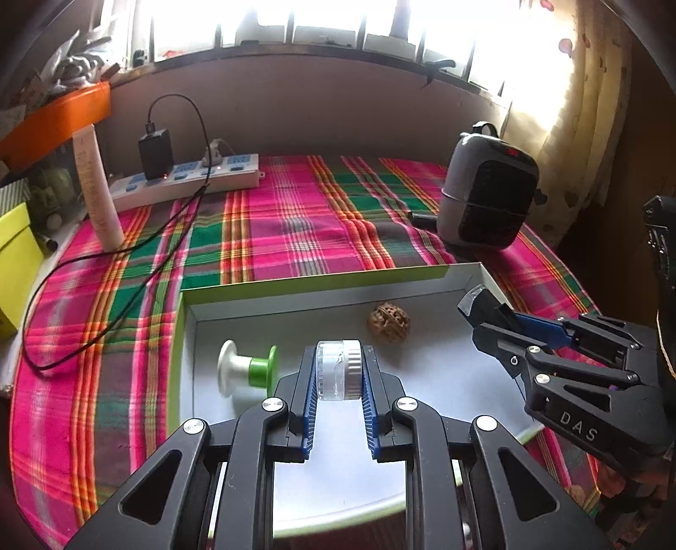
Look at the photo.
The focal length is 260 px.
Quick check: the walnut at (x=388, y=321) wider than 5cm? Nope
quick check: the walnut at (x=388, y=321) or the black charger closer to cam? The closer one is the walnut.
